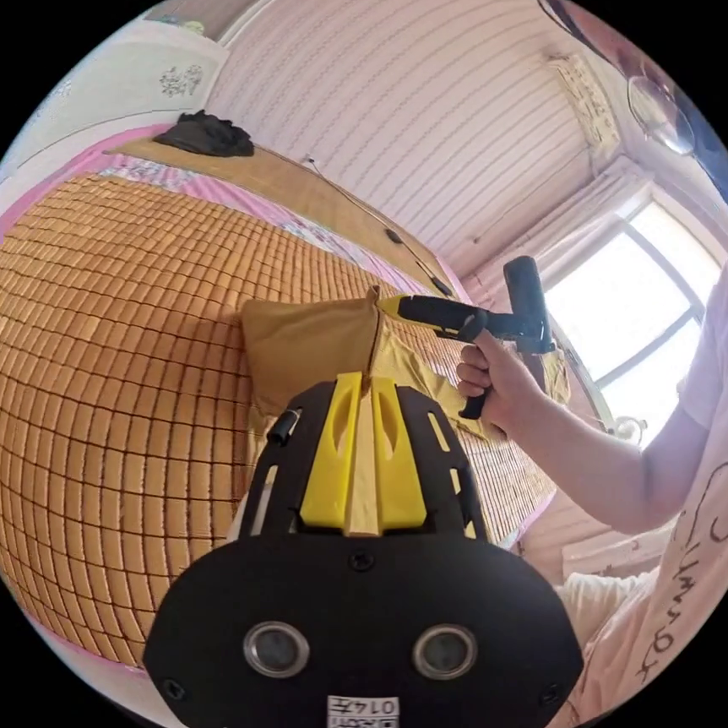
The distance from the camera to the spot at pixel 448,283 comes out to 146.2 centimeters.
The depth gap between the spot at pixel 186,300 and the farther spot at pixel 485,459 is 27.1 centimeters.
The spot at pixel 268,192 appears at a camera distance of 69.6 centimeters.
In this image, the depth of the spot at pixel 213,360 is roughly 28.8 centimeters.
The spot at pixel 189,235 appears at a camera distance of 37.3 centimeters.
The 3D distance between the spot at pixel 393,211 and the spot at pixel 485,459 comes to 178.1 centimeters.
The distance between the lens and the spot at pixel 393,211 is 162.0 centimeters.
